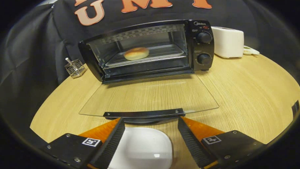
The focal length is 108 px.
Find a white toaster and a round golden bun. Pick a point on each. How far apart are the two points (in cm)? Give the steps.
White toaster: pixel (228, 41), depth ~ 29.1 cm
Round golden bun: pixel (136, 53), depth ~ 29.4 cm
Offset across the image ~ 33.5 cm
Depth offset = 29.4 - 29.1 = 0.3 cm
Straight-line distance = sqrt(offset across the image**2 + depth offset**2) = sqrt(33.5**2 + 0.3**2) = 33.5 cm
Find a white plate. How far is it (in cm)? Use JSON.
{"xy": [142, 151], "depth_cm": 14.0}
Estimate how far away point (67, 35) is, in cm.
65.9
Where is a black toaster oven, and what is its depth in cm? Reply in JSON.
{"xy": [200, 45], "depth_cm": 22.2}
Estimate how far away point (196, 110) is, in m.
0.191
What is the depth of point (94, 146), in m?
0.064
